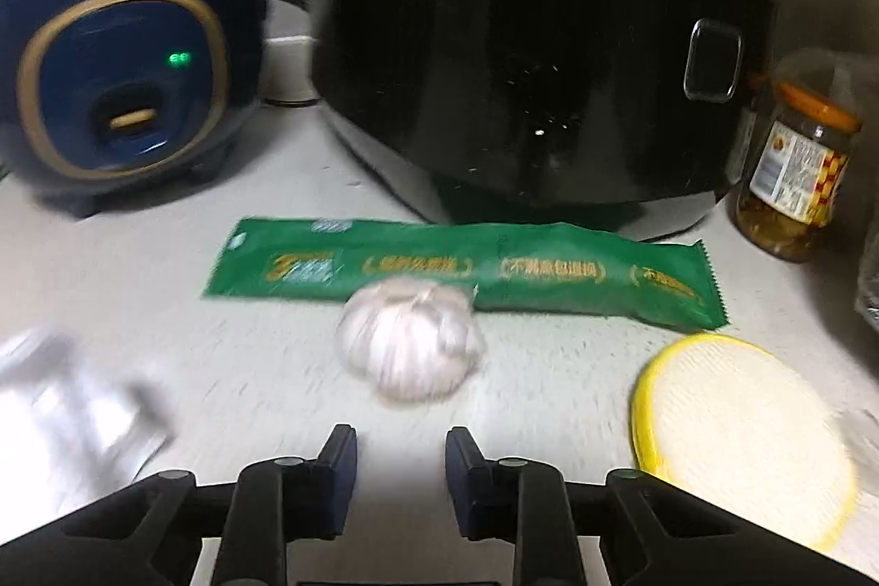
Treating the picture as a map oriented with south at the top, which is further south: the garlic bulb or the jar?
the jar
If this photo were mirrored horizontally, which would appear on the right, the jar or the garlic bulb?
the garlic bulb
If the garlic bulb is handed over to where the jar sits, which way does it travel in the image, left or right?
right
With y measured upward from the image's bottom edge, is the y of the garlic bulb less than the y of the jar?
yes
